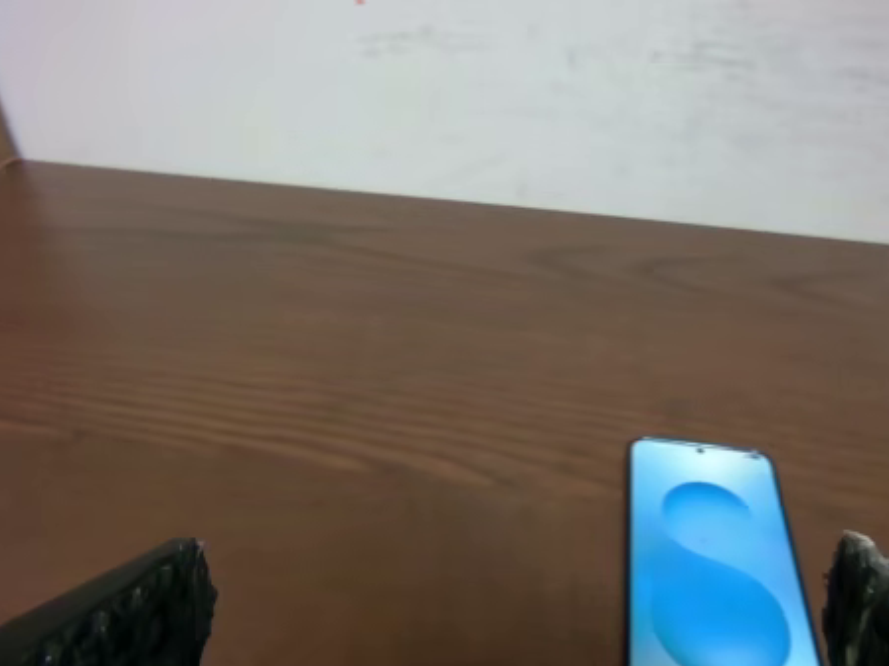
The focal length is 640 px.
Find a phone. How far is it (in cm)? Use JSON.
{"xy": [722, 643], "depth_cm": 24.4}
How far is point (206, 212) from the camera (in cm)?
55.1
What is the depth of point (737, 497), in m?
0.31
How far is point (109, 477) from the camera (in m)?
0.30
